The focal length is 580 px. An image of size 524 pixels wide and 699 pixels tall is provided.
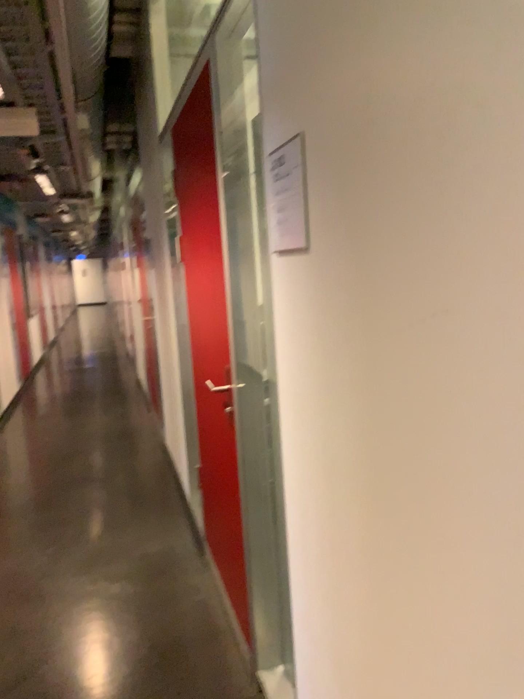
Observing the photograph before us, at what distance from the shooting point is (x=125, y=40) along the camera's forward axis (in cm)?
400

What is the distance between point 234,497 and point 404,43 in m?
1.69

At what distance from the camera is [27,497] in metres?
3.92

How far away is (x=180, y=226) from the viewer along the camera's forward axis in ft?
8.93

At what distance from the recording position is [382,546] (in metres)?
0.92

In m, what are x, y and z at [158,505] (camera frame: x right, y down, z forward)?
(-0.65, 1.03, 3.68)

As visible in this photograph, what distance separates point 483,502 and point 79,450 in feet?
15.1

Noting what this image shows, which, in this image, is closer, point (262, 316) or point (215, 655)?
point (262, 316)

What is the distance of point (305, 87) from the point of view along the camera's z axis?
1.05 meters

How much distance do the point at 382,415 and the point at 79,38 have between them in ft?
8.02

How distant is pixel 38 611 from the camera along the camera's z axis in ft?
8.45

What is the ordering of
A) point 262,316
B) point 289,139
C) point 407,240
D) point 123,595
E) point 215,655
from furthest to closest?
point 123,595 > point 215,655 > point 262,316 > point 289,139 > point 407,240

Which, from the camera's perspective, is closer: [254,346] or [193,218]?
[254,346]

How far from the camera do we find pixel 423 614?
810 mm

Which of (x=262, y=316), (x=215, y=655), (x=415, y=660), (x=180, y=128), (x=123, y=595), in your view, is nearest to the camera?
(x=415, y=660)

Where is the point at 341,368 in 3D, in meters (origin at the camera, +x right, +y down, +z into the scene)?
(0.14, 0.05, 1.02)

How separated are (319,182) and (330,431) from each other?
456 mm

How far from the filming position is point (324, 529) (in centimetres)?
118

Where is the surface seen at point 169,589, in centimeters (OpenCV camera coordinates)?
(-42, 114, 268)

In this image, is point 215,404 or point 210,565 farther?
point 210,565

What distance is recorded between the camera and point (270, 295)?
1.71 meters

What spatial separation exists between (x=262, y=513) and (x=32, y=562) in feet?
5.65

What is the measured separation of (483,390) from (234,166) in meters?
1.33
